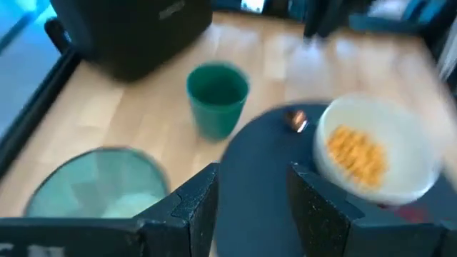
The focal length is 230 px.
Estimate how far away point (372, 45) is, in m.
0.534
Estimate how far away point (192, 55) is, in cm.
45.9
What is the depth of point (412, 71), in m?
0.499
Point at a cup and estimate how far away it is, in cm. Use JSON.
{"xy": [218, 85], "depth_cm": 33.0}
